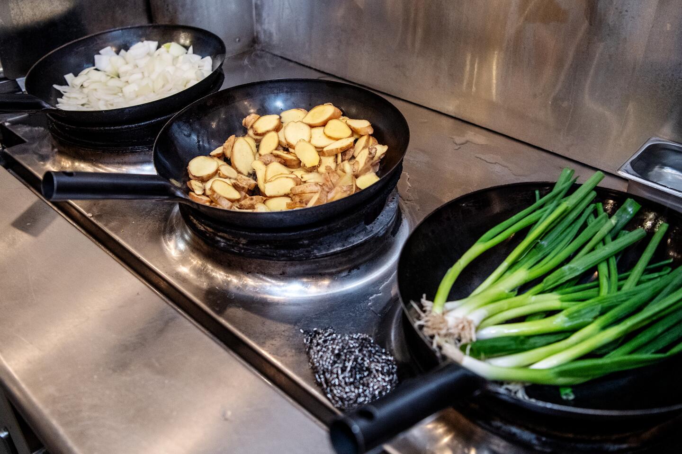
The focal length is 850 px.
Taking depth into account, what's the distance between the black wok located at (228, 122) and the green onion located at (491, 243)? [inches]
Around 17.3in, point to point.
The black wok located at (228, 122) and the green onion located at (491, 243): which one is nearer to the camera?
The green onion is nearer.
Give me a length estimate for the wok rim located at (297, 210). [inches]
Estimated 11.5in.
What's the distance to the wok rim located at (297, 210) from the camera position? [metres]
Close to 0.924m.
